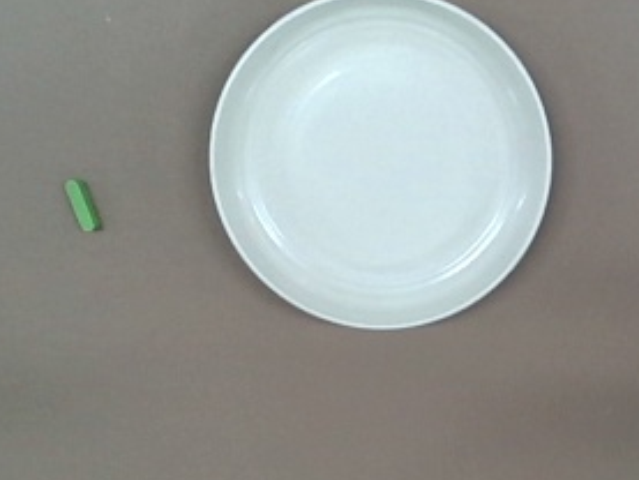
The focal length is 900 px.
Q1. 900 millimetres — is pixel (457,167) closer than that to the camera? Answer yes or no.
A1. Yes.

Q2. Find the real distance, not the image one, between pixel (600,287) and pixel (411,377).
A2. Approximately 134 millimetres.

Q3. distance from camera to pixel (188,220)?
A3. That's 565 millimetres.

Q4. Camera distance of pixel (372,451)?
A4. 584 millimetres.

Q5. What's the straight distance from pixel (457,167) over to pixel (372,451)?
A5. They're about 195 millimetres apart.

